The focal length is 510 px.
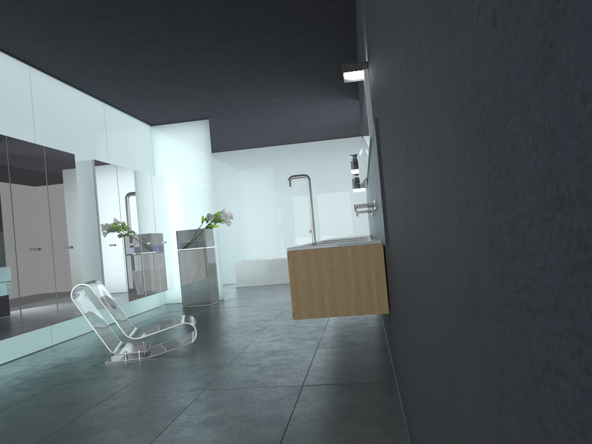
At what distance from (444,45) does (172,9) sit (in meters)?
5.55

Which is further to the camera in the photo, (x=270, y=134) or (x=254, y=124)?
(x=270, y=134)

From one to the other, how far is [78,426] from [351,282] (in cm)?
217

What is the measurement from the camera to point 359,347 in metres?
5.15

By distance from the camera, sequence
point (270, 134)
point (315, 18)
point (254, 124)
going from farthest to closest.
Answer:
point (270, 134), point (254, 124), point (315, 18)

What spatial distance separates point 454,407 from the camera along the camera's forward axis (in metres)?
1.05

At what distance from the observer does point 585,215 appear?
35 cm

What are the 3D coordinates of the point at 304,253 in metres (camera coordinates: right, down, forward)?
(0.07, 0.16, 3.93)

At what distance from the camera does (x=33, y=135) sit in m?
6.83

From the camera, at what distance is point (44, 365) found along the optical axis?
5.66 m

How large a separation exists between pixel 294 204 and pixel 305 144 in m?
1.68

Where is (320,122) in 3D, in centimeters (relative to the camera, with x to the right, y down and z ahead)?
(58, -258, 1201)

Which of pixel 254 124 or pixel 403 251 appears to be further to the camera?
pixel 254 124

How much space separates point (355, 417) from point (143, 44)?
212 inches

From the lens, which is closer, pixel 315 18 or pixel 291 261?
pixel 291 261

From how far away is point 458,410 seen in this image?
1.00 m

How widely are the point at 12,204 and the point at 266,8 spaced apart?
11.8 feet

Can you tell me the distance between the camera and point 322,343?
5.49 metres

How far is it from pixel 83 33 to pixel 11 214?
229 centimetres

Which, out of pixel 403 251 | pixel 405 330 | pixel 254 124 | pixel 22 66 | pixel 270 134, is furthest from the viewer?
pixel 270 134

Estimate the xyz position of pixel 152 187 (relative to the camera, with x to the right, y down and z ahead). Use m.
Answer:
(-2.70, -0.87, 9.66)

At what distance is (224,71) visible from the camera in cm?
786

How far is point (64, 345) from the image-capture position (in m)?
6.82
